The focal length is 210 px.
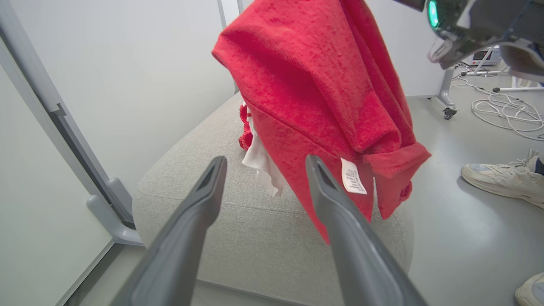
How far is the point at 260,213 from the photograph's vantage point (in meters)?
0.332

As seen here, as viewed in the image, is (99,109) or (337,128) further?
(99,109)

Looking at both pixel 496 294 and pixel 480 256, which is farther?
pixel 480 256

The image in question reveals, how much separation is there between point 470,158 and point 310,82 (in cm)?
106.3

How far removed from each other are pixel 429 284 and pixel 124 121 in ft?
3.252

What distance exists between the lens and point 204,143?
0.504m

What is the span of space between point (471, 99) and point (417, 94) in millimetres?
424

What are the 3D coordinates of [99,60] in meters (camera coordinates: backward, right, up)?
(-0.603, -0.518, 0.258)

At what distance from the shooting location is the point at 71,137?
54.2 centimetres

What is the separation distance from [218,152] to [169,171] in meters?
0.111

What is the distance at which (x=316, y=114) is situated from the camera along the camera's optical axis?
14.7 centimetres

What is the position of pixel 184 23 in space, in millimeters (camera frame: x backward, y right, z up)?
(-959, -410, 577)

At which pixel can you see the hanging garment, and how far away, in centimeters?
(314, 76), 13.8 centimeters

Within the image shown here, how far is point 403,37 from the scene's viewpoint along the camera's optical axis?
3.622ft

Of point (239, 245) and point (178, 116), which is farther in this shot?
point (178, 116)

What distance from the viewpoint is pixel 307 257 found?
315mm

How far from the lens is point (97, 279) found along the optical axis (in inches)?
24.19

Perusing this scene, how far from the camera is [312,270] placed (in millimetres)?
324
